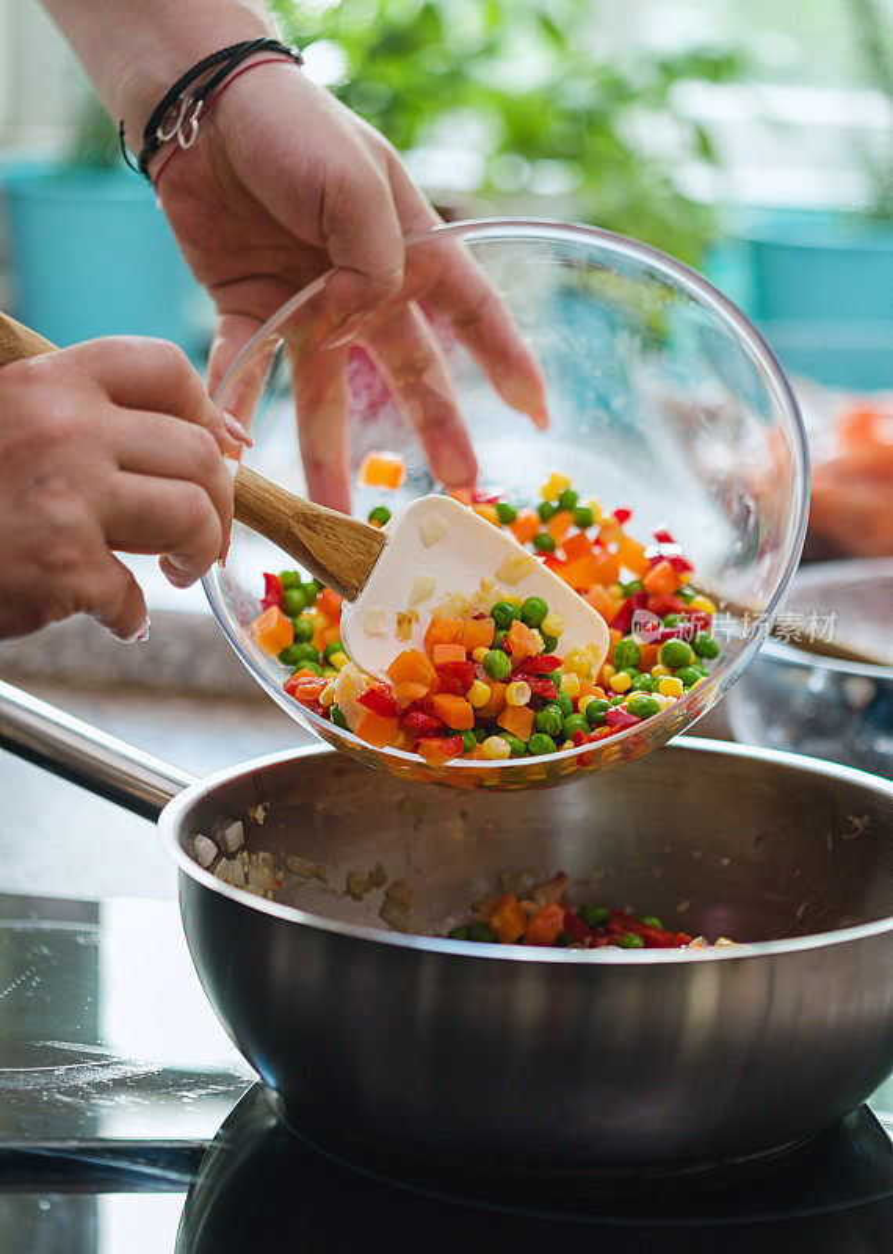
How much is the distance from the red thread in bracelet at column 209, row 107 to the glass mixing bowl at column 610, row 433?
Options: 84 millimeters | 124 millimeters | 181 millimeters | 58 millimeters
181 millimeters
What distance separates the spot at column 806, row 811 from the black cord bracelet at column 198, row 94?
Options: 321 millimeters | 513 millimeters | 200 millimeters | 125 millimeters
321 millimeters
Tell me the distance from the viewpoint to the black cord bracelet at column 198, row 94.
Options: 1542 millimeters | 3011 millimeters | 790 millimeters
790 millimeters
